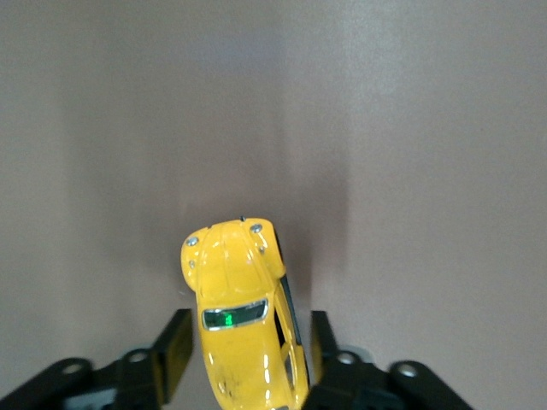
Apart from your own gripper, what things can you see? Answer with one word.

Car

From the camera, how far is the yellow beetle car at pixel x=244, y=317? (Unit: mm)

In camera coordinates, the yellow beetle car at pixel x=244, y=317 has a depth of 141 millimeters.

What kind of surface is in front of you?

A plain, smooth grey surface

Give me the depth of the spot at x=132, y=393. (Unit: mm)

Relative to the camera, the spot at x=132, y=393 sits at a depth of 91 millimeters.

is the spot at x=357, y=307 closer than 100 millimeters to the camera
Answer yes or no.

no

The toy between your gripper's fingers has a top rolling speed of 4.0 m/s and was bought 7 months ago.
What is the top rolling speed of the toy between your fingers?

Its top rolling speed is 4.0 m/s.

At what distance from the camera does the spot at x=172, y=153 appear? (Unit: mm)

From where the picture was taken, the spot at x=172, y=153 is about 172 millimeters away.

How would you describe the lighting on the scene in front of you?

Soft, with faint shadows

